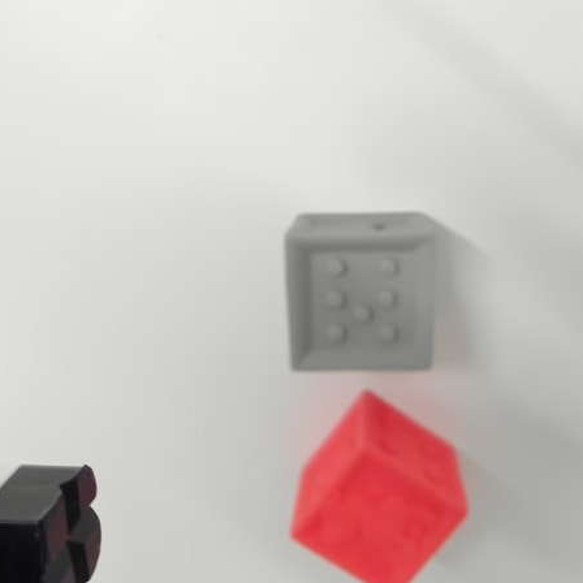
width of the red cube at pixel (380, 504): 72 mm
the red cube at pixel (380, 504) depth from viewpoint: 270 mm
